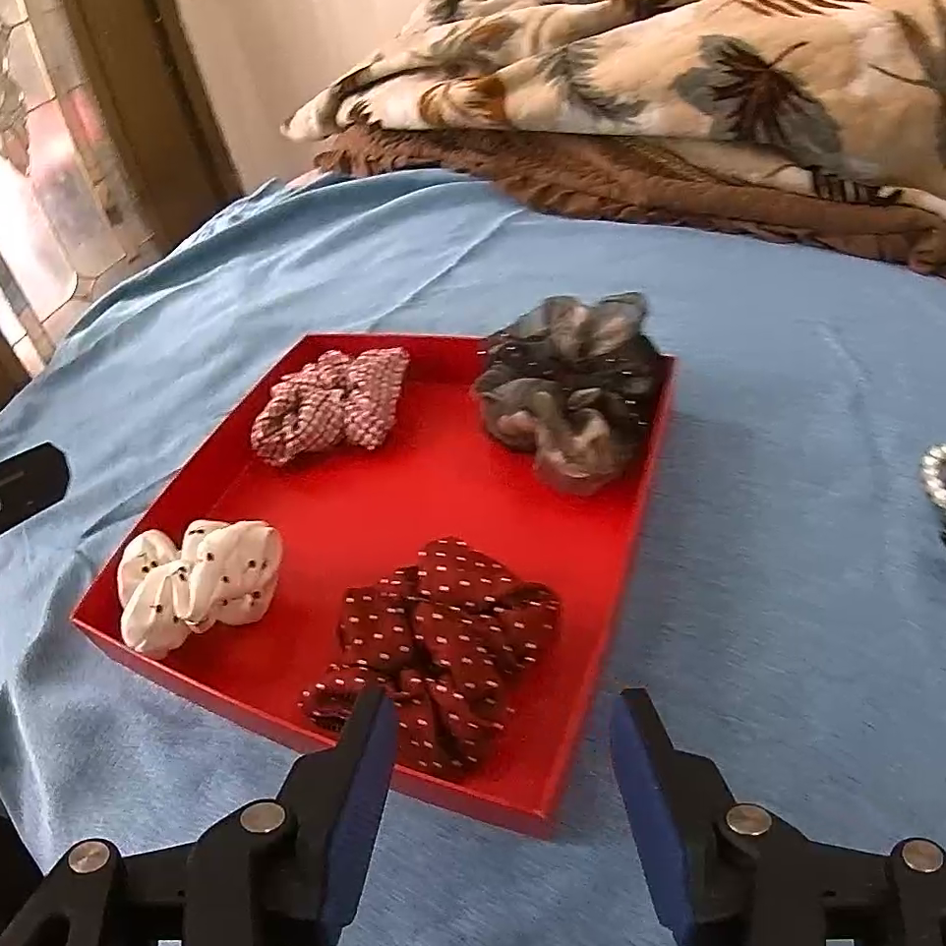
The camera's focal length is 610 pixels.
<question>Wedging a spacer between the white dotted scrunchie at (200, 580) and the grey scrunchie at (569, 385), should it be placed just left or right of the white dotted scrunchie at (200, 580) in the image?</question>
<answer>Right.</answer>
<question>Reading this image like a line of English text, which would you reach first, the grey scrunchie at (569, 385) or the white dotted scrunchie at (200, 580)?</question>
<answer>The white dotted scrunchie.</answer>
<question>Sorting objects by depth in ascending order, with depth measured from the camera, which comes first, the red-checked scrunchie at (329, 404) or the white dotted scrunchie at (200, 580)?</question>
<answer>The white dotted scrunchie.</answer>
